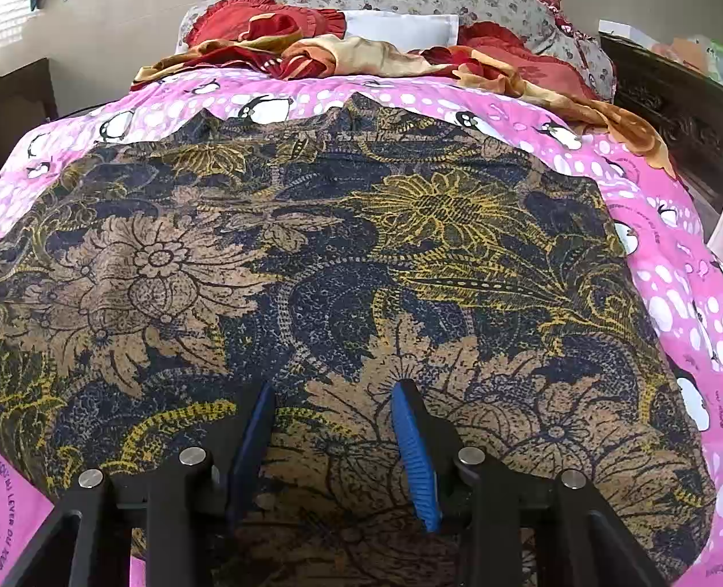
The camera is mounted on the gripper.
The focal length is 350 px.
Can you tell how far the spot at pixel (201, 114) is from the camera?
0.263 meters
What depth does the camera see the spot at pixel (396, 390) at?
0.112 meters
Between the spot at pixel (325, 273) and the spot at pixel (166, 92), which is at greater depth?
the spot at pixel (166, 92)
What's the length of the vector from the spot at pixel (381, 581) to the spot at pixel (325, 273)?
0.122 meters
